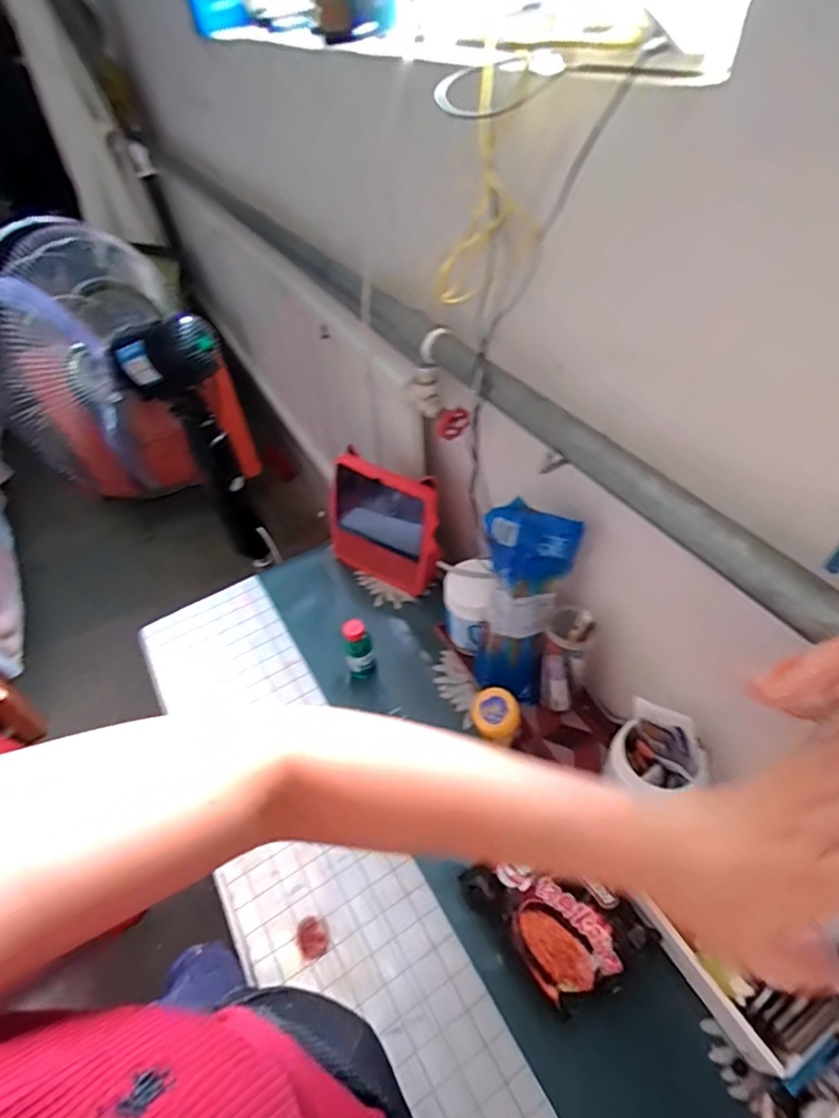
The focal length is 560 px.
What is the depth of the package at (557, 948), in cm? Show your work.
Edge pixels: (476, 865), (584, 998)
Real size ≈ 19.0 cm
Size in pixels = sqrt((584 - 476)^2 + (998 - 865)^2) = 171 px
Distance = focal length * real size / size in pixels = 560 * 19.0 / 171 = 62.2 cm
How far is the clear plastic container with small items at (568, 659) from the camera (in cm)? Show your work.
Edge pixels: (576, 606), (550, 710)
Real size ≈ 14.6 cm
Size in pixels = sqrt((576 - 550)^2 + (710 - 606)^2) = 107 px
Distance = focal length * real size / size in pixels = 560 * 14.6 / 107 = 76.4 cm
